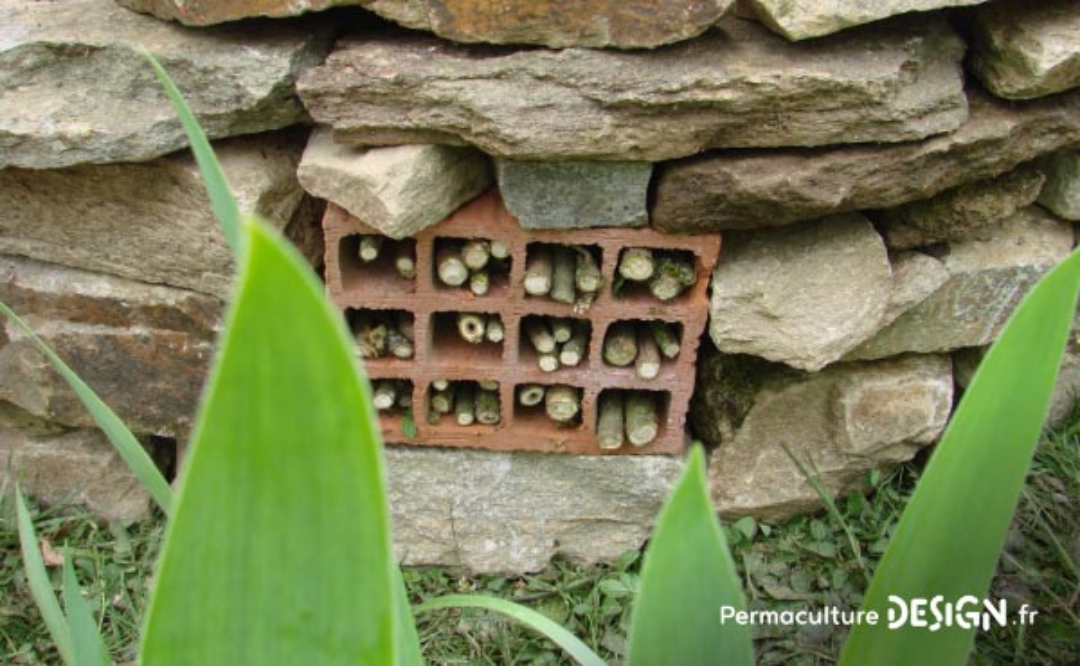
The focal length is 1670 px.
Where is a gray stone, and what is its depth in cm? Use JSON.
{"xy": [645, 90], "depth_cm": 116.1}
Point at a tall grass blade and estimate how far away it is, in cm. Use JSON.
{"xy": [204, 161], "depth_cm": 82.8}
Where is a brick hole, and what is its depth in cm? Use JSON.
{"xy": [661, 269], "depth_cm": 130.4}
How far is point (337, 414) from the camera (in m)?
0.654
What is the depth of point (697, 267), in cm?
129.1
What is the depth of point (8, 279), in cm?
134.7
